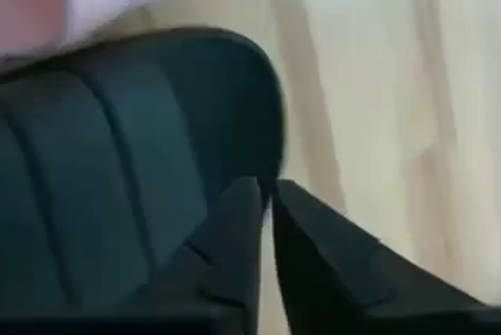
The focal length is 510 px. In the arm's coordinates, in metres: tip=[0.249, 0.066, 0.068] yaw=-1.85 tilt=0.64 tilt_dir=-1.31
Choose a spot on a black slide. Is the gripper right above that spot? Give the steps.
Black slide: at (30, 178)
Going straight down, the gripper lands at: (162, 165)
Gap right in the image ≈ -0.041 m
Gap up in the image ≈ 0.000 m
Image right, in the arm's axes = (cos(yaw), sin(yaw)) = (cos(-1.85), sin(-1.85)) = (-0.276, -0.961)
Image up, in the arm's axes = (-sin(yaw), cos(yaw)) = (0.961, -0.276)
Move = gap right × image right + gap up × image up = -0.041 × (-0.276, -0.961) + 0.000 × (0.961, -0.276) = (0.011, 0.039) m
New position = tip + move = (0.249, 0.066) + (0.011, 0.039) = (0.260, 0.105) m
Length of the move = √(0.011² + 0.039²) = 0.041 m
Lined up (within 0.02 m)? 0.041 ≥ 0.02, so no
